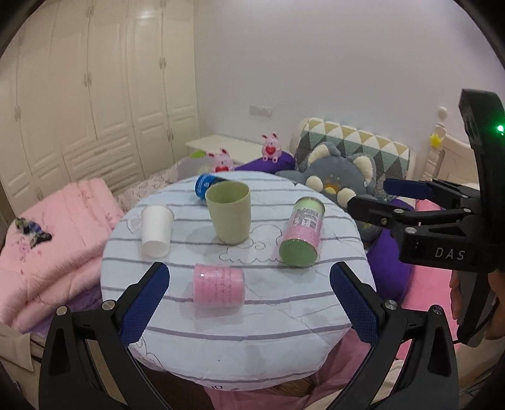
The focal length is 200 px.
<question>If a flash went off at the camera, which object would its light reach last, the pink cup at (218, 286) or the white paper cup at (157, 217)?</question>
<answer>the white paper cup</answer>
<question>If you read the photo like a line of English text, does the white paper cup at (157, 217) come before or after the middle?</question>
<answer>before</answer>
